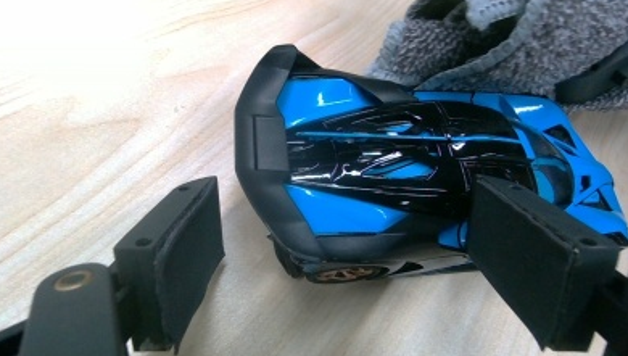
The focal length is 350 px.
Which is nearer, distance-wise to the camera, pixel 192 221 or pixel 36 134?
pixel 192 221

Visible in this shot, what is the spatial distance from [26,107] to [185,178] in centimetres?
5.7

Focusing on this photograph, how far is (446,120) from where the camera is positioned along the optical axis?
95 mm

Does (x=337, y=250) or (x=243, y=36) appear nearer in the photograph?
(x=337, y=250)

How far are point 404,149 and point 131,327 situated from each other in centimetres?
7.1

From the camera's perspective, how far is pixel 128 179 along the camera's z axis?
0.110m

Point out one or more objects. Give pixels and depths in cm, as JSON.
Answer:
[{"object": "car", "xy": [417, 176], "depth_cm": 8.7}]

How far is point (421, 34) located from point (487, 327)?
10.1 cm

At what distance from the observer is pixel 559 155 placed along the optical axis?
0.370 ft

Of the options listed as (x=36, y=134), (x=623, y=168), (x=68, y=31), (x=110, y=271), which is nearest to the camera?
(x=110, y=271)

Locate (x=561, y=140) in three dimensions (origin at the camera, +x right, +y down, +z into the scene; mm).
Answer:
(86, -13, 122)

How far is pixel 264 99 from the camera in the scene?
0.289ft

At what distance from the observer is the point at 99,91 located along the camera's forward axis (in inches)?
4.84

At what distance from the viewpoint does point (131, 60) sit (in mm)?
133

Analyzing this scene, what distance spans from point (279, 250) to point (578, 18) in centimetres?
11.4

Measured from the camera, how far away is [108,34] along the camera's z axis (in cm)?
13.6

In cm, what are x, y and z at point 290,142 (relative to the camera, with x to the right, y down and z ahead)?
(-0.6, -0.9, 8.6)

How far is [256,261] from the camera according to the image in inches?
4.28
